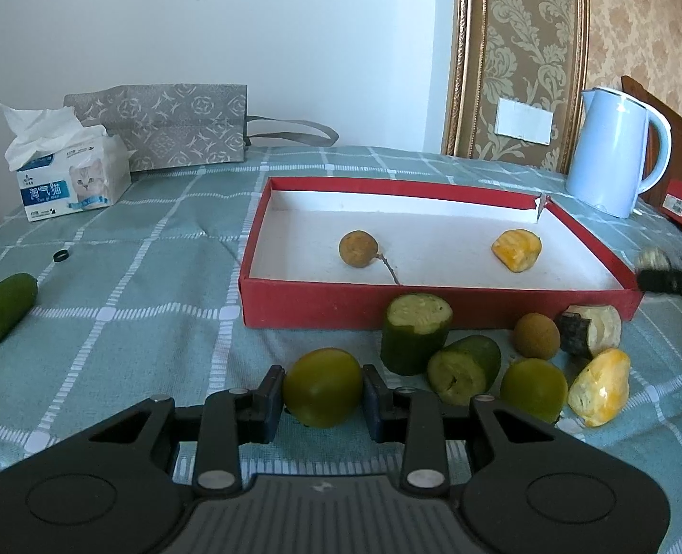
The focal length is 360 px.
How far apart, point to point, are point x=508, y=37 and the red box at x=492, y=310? about 75.3 cm
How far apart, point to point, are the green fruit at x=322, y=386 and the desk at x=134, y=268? about 19.6 cm
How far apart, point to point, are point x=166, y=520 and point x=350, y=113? about 81.9 cm
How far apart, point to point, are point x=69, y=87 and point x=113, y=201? about 56.9 cm
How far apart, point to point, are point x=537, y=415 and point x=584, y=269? about 23.2 cm
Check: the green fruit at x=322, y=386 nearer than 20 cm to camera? yes
